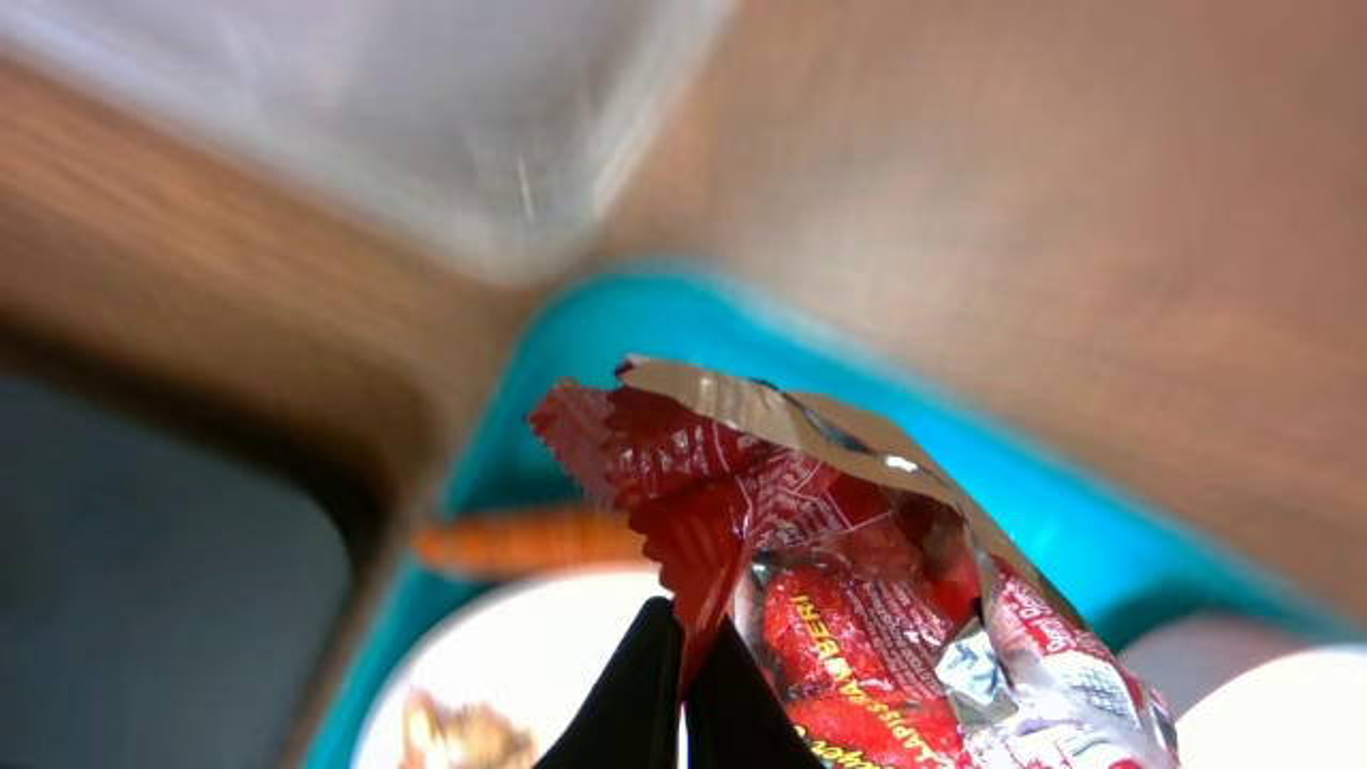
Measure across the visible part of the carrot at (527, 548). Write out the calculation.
Actual size ≈ 2.0 cm
Edge pixels: (523, 508), (531, 574)
Size in pixels = √((531 - 523)² + (574 - 508)²) = 66 px
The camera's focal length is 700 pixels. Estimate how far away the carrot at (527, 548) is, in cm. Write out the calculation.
Depth = focal length × actual size / size in pixels = 700 × 2.0 / 66 = 21.2 cm
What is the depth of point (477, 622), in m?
0.220
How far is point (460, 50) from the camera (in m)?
0.211
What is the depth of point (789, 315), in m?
0.229
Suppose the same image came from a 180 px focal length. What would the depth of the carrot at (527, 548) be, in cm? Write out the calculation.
Depth = focal length × actual size / size in pixels = 180 × 2.0 / 66 = 5.5 cm
